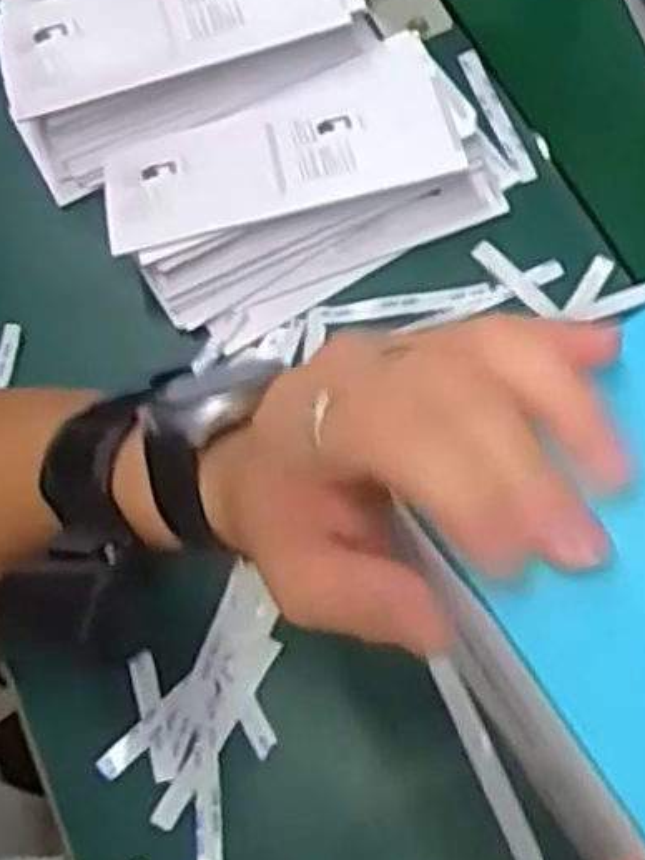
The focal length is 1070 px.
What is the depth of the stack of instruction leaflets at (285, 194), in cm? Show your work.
Edge pixels: (140, 274), (469, 103)
True span ≈ 19.1 cm
Span in the image = √((469 - 140)² + (274 - 103)²) = 371 px
Depth = focal length · true span / span in the image = 1070 · 19.1 / 371 = 55.1 cm
